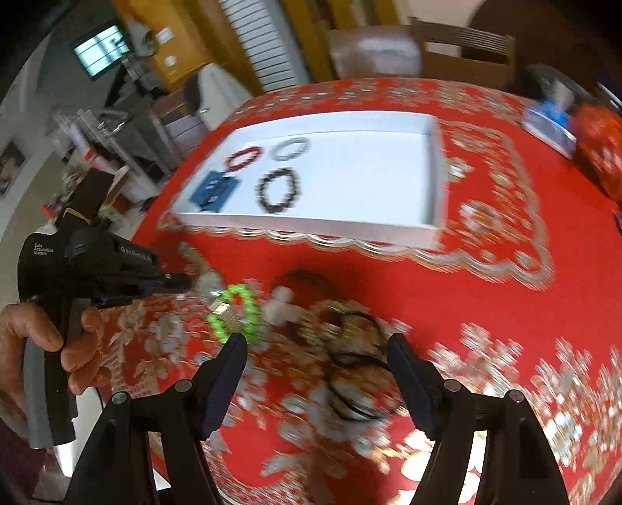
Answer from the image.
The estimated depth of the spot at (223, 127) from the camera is nineteen inches.
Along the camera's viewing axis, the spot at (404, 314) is seven inches out.
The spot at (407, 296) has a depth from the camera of seven inches.
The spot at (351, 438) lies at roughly six inches from the camera.
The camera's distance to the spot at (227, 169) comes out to fourteen inches.
